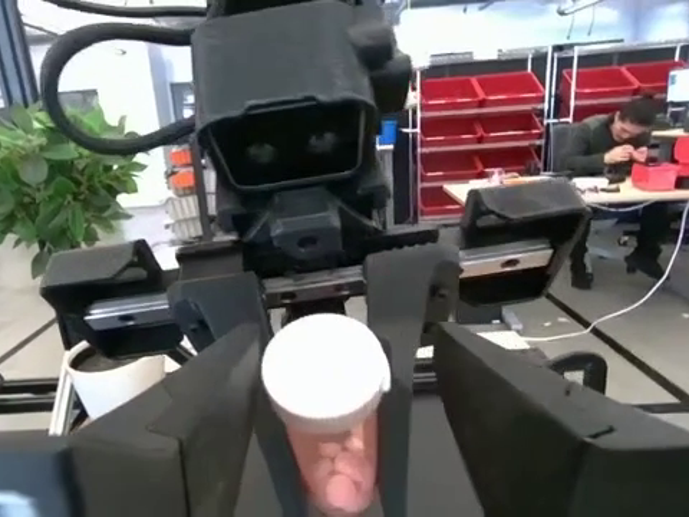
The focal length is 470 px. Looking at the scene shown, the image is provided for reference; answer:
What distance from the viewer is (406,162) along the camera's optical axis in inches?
174.10

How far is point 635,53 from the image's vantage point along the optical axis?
4.540 metres

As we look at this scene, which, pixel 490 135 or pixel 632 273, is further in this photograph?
pixel 490 135

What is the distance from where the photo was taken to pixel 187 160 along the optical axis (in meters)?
2.557

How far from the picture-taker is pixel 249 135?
133 millimetres

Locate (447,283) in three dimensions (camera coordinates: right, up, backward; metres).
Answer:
(0.034, -0.008, -0.159)

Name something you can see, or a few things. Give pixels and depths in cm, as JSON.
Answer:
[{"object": "cap", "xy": [327, 375], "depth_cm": 9.7}]

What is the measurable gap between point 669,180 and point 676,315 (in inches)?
32.79

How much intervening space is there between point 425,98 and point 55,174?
4.167 metres

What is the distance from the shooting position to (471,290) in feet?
0.651

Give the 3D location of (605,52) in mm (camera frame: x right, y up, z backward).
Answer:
(2400, 1912, -4525)

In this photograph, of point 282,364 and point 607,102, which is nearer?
point 282,364

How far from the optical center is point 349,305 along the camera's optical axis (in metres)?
0.182

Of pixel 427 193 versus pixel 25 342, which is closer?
pixel 25 342

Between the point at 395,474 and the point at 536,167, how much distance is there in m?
4.633

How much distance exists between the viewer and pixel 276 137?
0.136 meters

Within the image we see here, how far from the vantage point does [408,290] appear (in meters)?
0.147

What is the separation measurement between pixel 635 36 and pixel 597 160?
8.877ft
